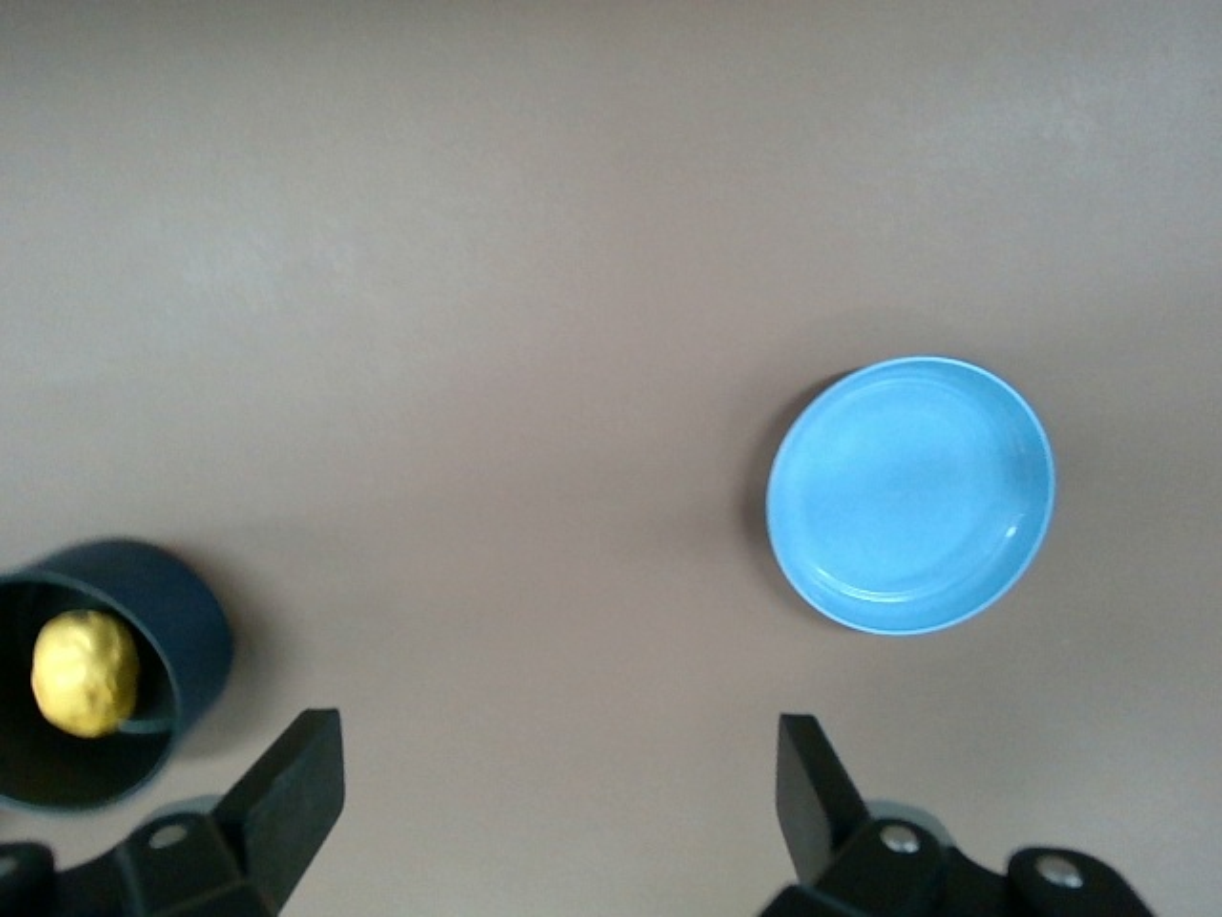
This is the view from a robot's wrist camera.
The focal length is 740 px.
### what length is the potato
(Unit: millimeters)
87

### What distance separates the potato from the camera in millimeters?
491

